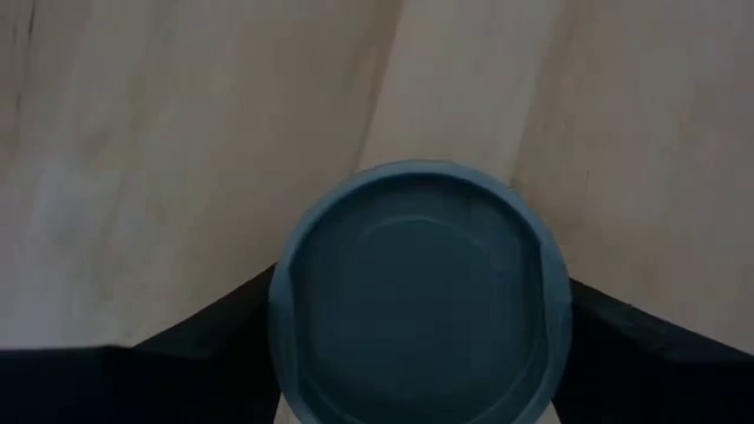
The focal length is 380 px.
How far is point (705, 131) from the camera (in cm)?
11.7
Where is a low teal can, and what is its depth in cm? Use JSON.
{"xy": [420, 295], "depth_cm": 8.4}
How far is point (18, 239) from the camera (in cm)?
11.3
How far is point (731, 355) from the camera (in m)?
0.06
